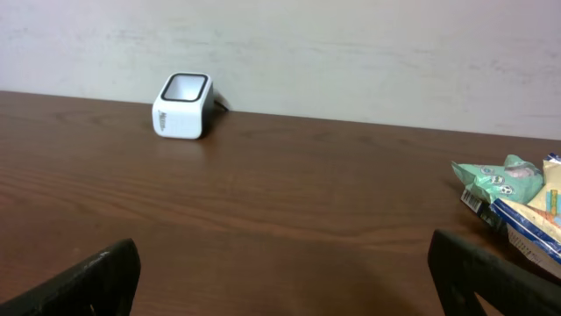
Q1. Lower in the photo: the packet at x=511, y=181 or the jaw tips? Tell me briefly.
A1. In the photo, the jaw tips appear lower than the packet at x=511, y=181.

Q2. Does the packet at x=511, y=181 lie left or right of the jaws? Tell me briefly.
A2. From what I can see, right.

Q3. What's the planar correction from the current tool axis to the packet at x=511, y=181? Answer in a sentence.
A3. Go 28.2 cm right and 9.8 cm down.

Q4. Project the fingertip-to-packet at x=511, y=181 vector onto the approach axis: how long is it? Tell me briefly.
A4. Roughly 23.0 cm ahead of the tips.

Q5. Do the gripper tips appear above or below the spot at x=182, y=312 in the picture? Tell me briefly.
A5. The gripper tips appear above the spot at x=182, y=312 in the picture.

